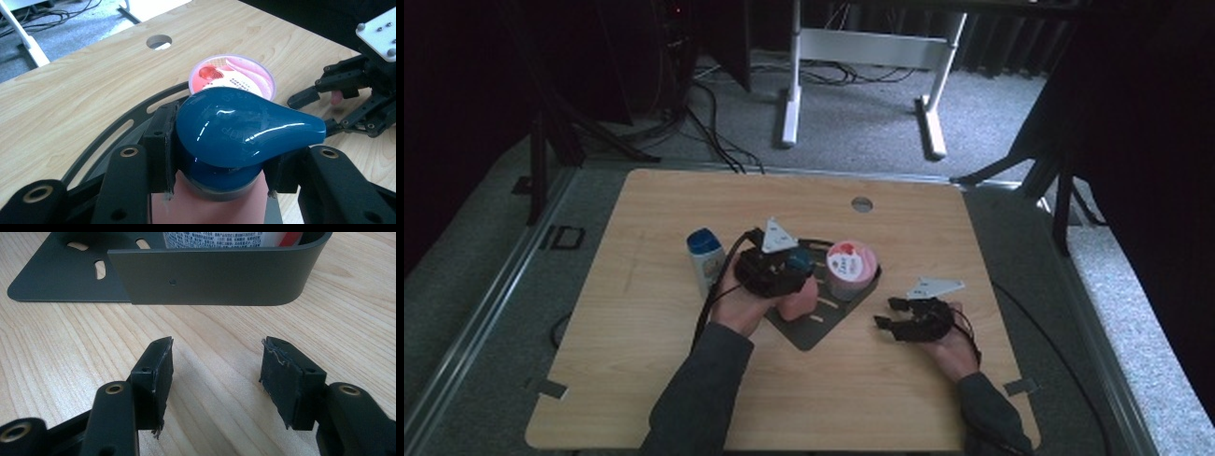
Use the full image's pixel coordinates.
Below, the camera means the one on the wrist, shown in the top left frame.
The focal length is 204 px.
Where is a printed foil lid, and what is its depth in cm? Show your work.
Pixel: (234, 76)
Endpoints: (192, 73), (272, 78)
Apparent size = √((272 - 192)² + (78 - 73)²) = 80 px
Actual size ≈ 9.1 cm
Distance from the camera = focal length · actual size / apparent size = 204 · 9.1 / 80 = 23.2 cm
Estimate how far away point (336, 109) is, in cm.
29.7
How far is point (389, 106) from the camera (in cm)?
20.2
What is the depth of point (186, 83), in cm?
27.0
